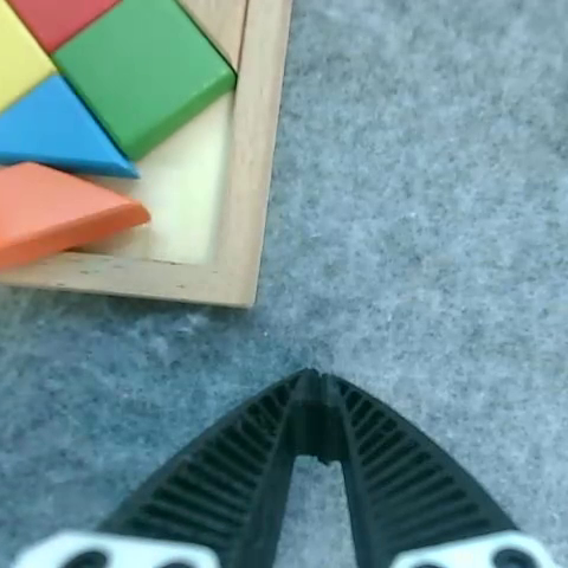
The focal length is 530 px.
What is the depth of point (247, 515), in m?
0.08
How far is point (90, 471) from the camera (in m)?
0.13
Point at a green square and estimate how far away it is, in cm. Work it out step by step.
Location: (141, 65)
Endpoints: (90, 110), (199, 28)
Size in pixels = √((199 - 90)² + (110 - 28)²) = 136 px
Physical size ≈ 3.5 cm
Distance from the camera = focal length · physical size / size in pixels = 530 · 3.5 / 136 = 13.6 cm
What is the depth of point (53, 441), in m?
0.14
